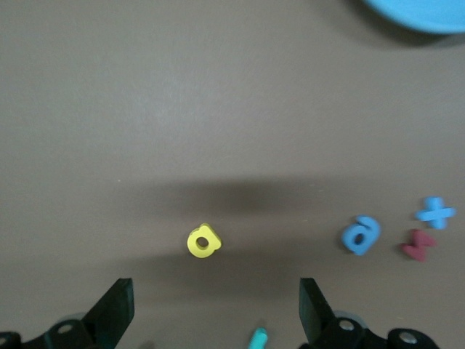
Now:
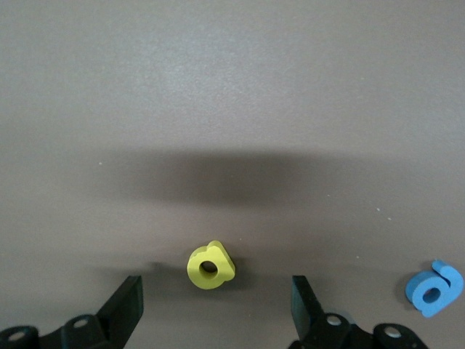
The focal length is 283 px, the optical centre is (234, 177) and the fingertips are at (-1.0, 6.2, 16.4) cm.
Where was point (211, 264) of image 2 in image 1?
[204, 239]
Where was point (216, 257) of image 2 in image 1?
[207, 233]
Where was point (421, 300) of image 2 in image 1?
[353, 244]
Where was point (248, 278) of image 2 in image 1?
[231, 246]
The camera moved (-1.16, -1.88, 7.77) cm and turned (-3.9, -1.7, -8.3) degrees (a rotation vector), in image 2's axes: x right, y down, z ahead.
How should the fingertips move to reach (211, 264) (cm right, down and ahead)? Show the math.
Match in image 1: (204, 239)
Lens distortion: small
Corrected for the turn = (204, 239) rotated by (3.9, 1.7, 8.3) degrees = (206, 215)
Disparity in y = 215 - 264 = -49 px
Pixels from centre = 215 - 177 = 38 px
Depth = (focal length * move down - pixels from centre * move ahead) / disparity = (283 * (-1.88) - 38 * 7.77) / (-49) = (-532.04 - 295.26) / (-49) = -827.3 / (-49) = 16.9 cm
Right of the camera = (x - centre x) * depth / focal length = (211 - 234) * 16.9 / 283 = -1.4 cm
Down from the camera = (y - centre y) * depth / focal length = (264 - 177) * 16.9 / 283 = 5.2 cm
From the fingertips = (right, down, depth) - fingertips = (-1.4, 5.2, 16.9) - (-1.0, 6.2, 16.4) = (-0.4, -1.0, 0.5) cm
Between the fingers? maybe
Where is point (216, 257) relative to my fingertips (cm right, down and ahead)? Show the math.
Match in image 1: (207, 233)
Lens distortion: small
Corrected for the turn = (207, 233) rotated by (3.9, 1.7, 8.3) degrees = (209, 209)
Disparity in y = 209 - 257 = -48 px
Pixels from centre = 209 - 177 = 32 px
Depth = (focal length * move down - pixels from centre * move ahead) / disparity = (283 * (-1.88) - 32 * 7.77) / (-48) = (-532.04 - 248.64) / (-48) = -780.68 / (-48) = 16.3 cm
Right of the camera = (x - centre x) * depth / focal length = (216 - 234) * 16.3 / 283 = -1.0 cm
Down from the camera = (y - centre y) * depth / focal length = (257 - 177) * 16.3 / 283 = 4.6 cm
From the fingertips = (right, down, depth) - fingertips = (-1.0, 4.6, 16.3) - (-1.0, 6.2, 16.4) = (0.0, -1.6, -0.1) cm
Between the fingers? maybe
